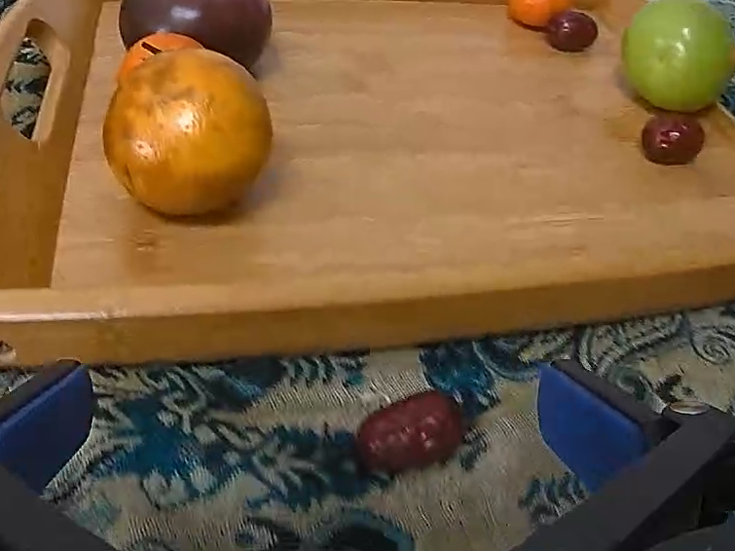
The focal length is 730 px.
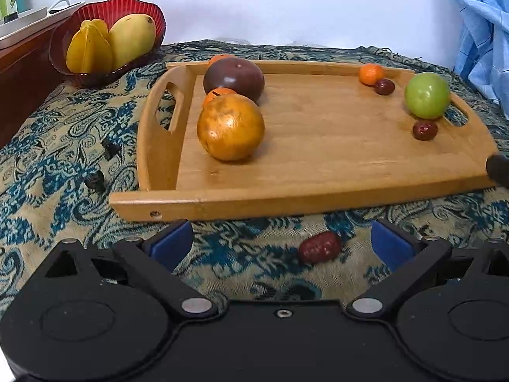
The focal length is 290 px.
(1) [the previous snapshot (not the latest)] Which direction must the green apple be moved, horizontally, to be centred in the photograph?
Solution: Left.
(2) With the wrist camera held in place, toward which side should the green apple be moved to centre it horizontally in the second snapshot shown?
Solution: Left.
